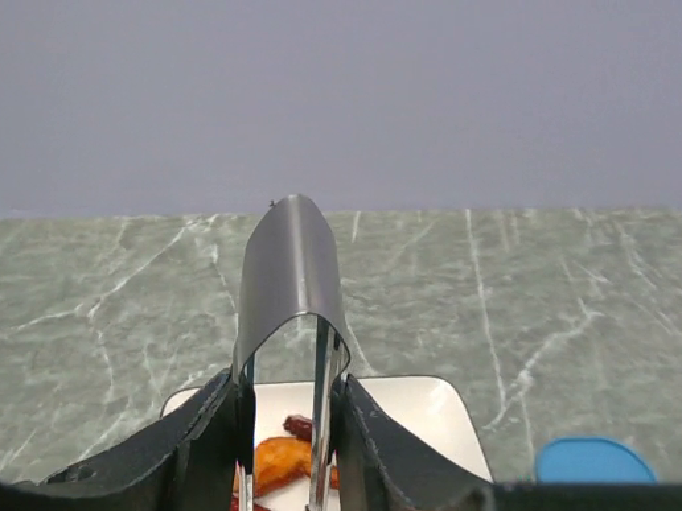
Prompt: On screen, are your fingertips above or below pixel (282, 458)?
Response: Above.

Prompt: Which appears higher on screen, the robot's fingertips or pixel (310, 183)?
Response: Pixel (310, 183).

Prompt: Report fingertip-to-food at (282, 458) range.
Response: 25.4 centimetres.

